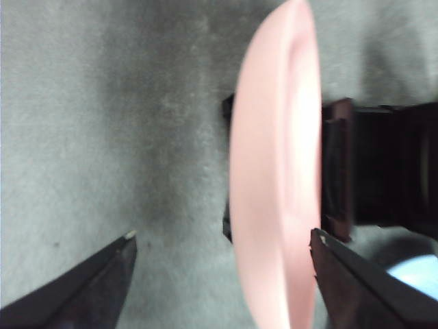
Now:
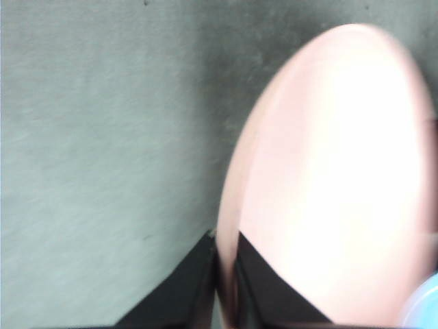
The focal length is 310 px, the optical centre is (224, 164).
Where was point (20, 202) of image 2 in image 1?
out of view
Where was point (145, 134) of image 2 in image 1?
[58, 110]
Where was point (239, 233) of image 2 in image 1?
moved
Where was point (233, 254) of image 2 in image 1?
moved
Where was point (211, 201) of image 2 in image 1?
[144, 195]
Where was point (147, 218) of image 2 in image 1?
[60, 217]
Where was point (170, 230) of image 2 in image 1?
[91, 232]
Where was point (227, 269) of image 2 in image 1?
moved
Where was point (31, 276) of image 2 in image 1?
out of view
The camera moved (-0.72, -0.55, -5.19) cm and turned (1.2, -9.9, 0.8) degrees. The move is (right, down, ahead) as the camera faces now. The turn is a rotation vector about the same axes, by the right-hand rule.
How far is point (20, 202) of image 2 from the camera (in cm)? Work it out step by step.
Same point in image 1: out of view, so can't triangulate
Depth ≈ 32.3 cm
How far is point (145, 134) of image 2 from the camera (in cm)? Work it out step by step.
Same point in image 1: (58, 110)
Lens distortion: small
With the camera's turn undone = (58, 110) rotated by (-1.2, 9.9, -0.8) degrees = (121, 122)
Disparity in x = 121 - 145 = -24 px
Pixels from centre = 121 - 224 = -103 px
Depth = (focal length · move right - pixels from centre · move ahead) / disparity = (310 · (-0.72) - (-103) · (-5.19)) / (-24) = (-223.2 - 534.57) / (-24) = -757.77 / (-24) = 31.6 cm
